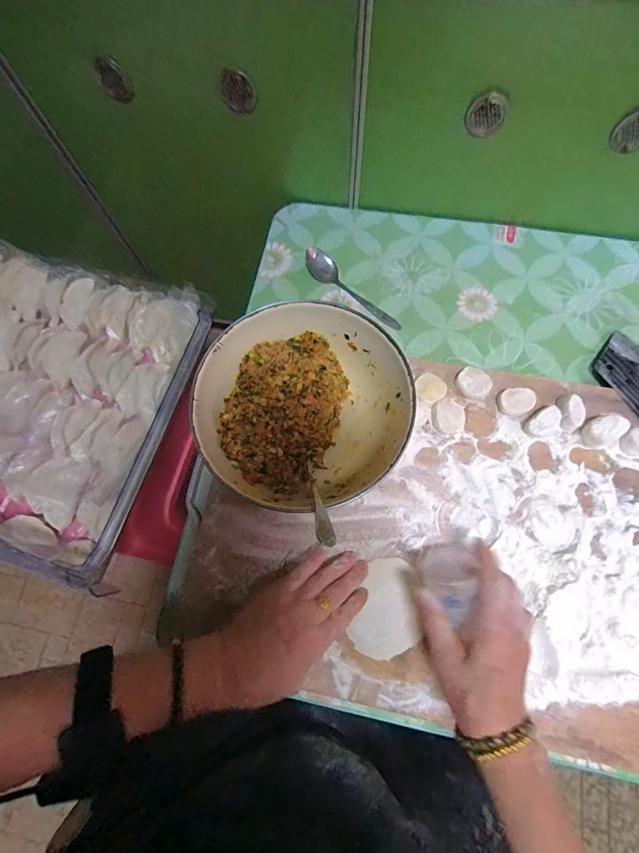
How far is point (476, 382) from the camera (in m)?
0.423
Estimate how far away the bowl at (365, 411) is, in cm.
38.8
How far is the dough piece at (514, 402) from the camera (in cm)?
41.9
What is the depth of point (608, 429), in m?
0.392
